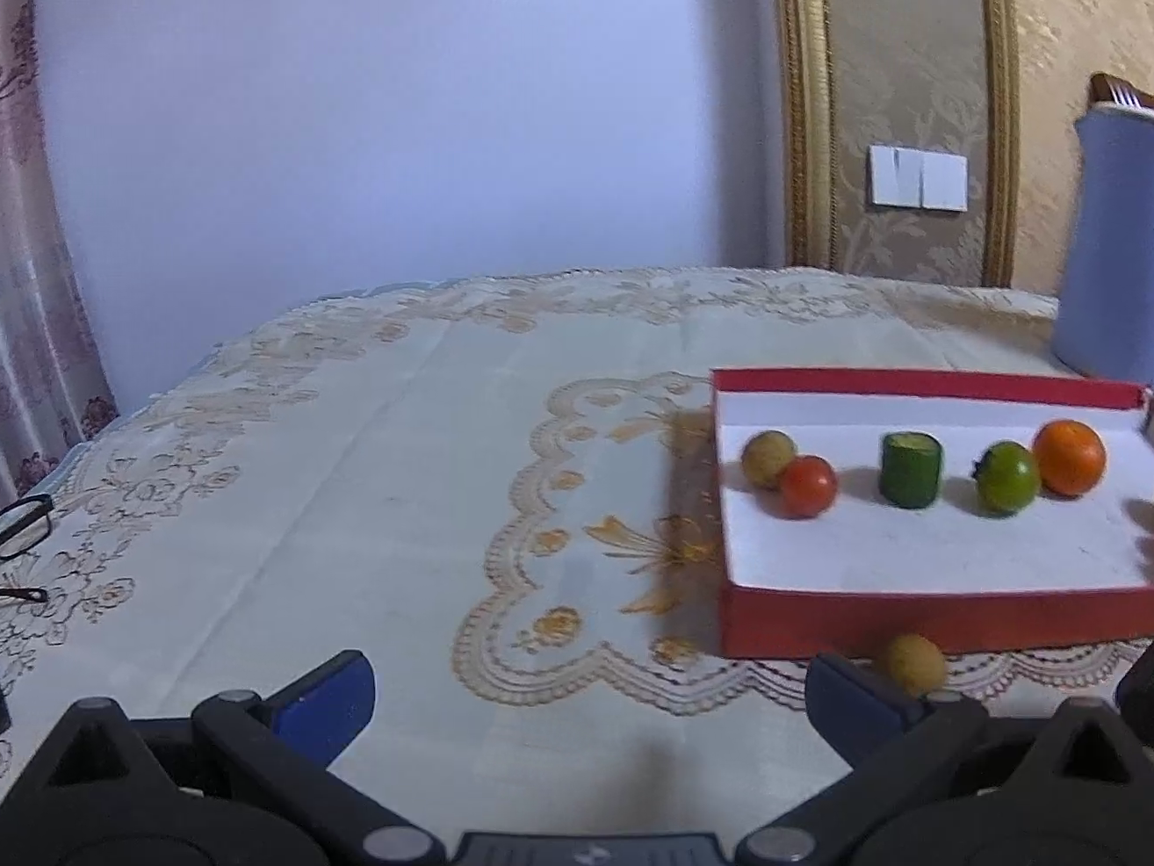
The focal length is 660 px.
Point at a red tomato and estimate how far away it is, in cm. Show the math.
Pixel: (806, 483)
Endpoints: (800, 457), (816, 515)
Apparent size = sqrt((816 - 800)^2 + (515 - 457)^2) = 60 px
Actual size: about 2.7 cm
Distance = focal length * actual size / apparent size = 660 * 2.7 / 60 = 29.7 cm
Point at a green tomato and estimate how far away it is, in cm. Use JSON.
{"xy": [1006, 475], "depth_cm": 26.0}
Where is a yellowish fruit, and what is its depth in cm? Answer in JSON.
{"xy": [908, 661], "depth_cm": 18.6}
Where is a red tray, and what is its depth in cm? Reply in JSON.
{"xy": [1055, 546], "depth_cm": 24.9}
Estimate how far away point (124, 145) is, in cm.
76.8
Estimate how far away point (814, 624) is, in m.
0.207
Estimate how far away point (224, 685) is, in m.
0.224
